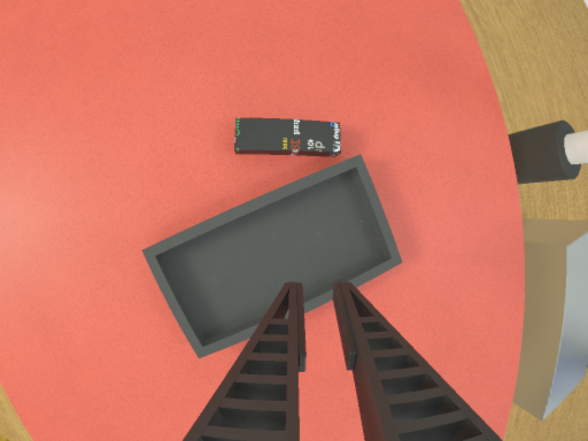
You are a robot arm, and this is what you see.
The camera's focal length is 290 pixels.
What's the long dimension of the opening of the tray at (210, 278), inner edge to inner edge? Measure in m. 0.167
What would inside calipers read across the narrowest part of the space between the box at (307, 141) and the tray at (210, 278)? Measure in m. 0.006
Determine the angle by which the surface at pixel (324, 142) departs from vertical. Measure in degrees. 90
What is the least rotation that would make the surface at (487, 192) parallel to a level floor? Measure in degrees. 0
